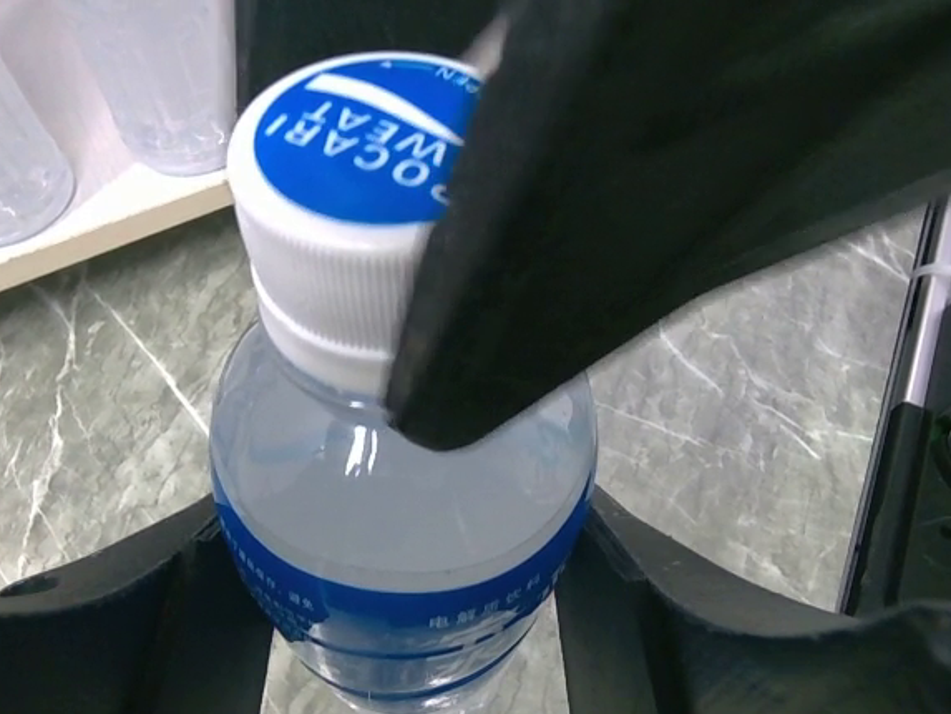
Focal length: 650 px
The longest visible dimension of the white cap is 32 mm.
Comparing how far the bottle at column 404, row 562 and the white cap are from the camera, the farther is the bottle.
